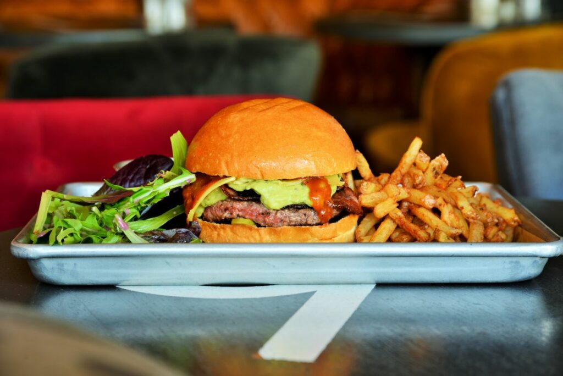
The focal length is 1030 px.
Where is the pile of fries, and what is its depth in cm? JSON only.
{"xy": [427, 205], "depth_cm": 64.6}
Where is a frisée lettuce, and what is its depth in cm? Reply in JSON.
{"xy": [114, 208], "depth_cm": 65.6}
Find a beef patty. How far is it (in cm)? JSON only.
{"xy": [280, 214], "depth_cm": 65.2}
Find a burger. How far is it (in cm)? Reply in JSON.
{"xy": [272, 175], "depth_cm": 64.6}
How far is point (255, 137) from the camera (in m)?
0.654
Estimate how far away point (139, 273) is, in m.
0.589
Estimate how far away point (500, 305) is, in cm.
57.0
